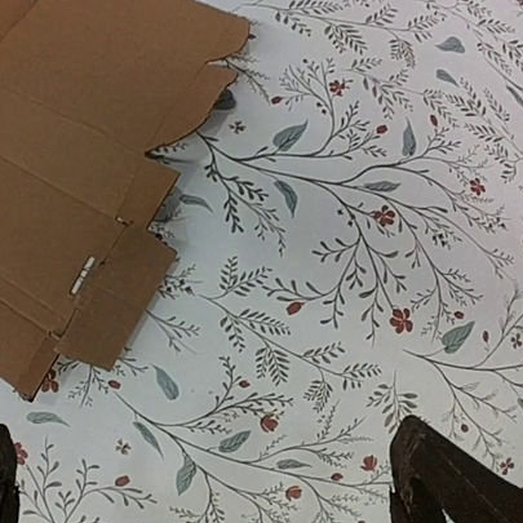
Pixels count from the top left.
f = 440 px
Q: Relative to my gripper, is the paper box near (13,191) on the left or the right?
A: Left.
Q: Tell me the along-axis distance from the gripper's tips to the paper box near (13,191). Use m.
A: 0.229 m.
